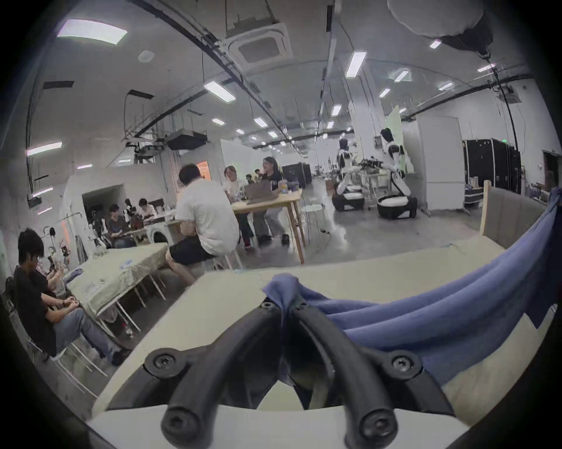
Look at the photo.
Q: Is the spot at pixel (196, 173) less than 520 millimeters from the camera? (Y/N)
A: N
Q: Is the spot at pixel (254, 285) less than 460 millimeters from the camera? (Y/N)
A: N
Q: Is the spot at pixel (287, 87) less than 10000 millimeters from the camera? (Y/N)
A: Y
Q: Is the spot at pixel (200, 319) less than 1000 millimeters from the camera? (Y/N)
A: Y
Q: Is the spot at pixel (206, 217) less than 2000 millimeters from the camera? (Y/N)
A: Y
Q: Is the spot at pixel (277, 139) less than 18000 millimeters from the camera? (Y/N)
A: Y
